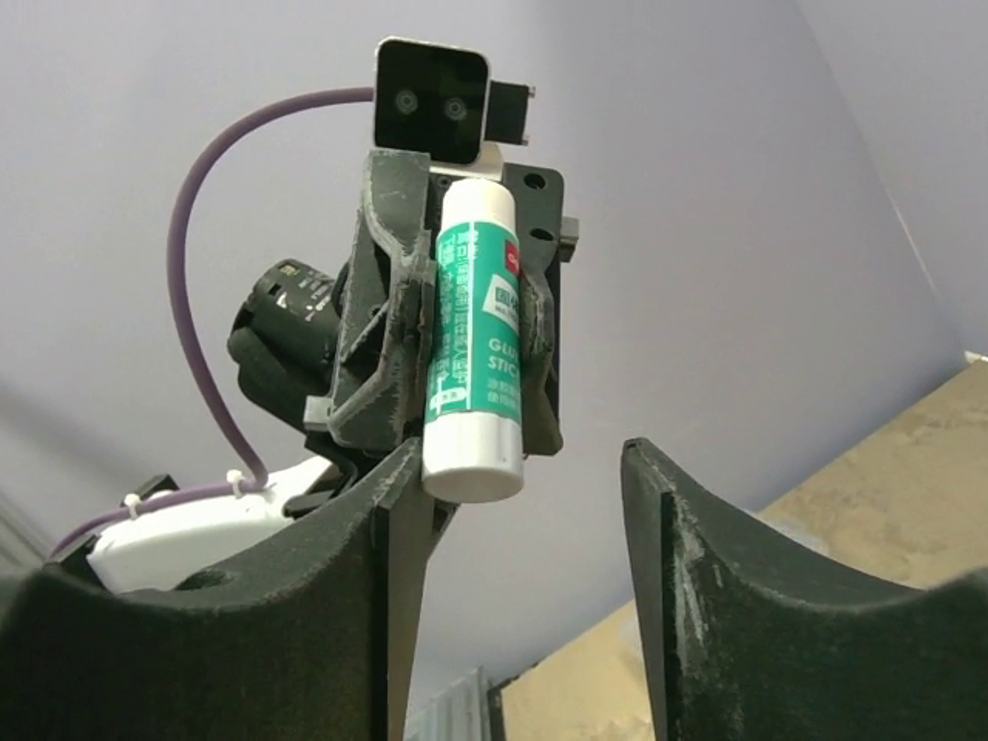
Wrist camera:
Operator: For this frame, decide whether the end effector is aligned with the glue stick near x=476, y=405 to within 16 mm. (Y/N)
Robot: N
